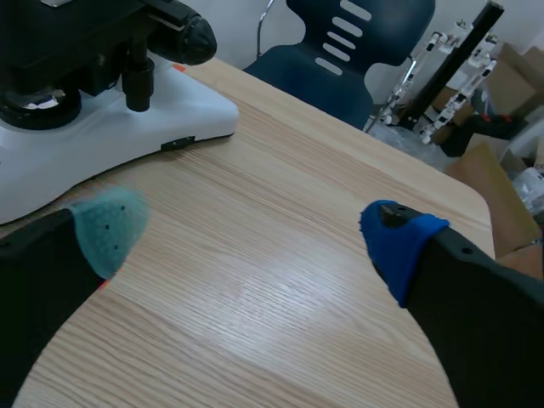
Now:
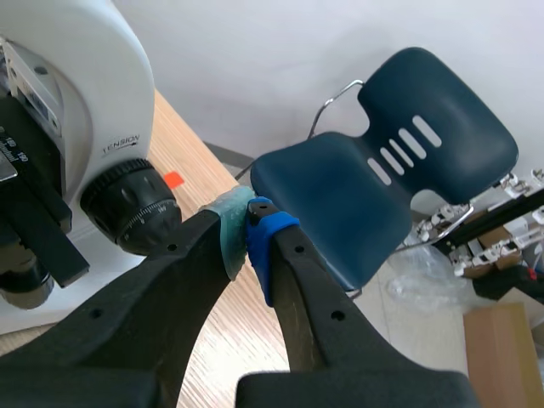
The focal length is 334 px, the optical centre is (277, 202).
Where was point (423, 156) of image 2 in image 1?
[360, 34]
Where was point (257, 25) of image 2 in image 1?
out of view
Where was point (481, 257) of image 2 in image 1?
[440, 119]
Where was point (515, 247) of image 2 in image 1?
[464, 98]
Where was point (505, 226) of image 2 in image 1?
[450, 86]
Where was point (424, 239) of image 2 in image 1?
[388, 122]
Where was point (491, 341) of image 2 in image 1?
[470, 183]
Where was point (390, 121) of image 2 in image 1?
[322, 14]
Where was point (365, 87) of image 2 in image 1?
out of view
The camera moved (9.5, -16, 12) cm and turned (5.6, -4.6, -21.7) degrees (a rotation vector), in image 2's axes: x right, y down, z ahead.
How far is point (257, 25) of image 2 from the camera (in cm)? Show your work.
Match in image 1: out of view, so can't triangulate
Estimated depth ≈ 95.5 cm
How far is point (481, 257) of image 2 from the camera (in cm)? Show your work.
Match in image 1: (440, 119)
Lens distortion: small
With the camera's turn undone = (440, 119) rotated by (-5.6, 4.6, 21.7) degrees = (486, 222)
Disparity in y = 222 - 257 = -35 px
Pixels from centre = 222 - 202 = 20 px
Depth = (focal length * move down - pixels from centre * move ahead) / disparity = (334 * (-16) - 20 * 12) / (-35) = (-5344 - 240) / (-35) = -5584 / (-35) = 159.5 cm
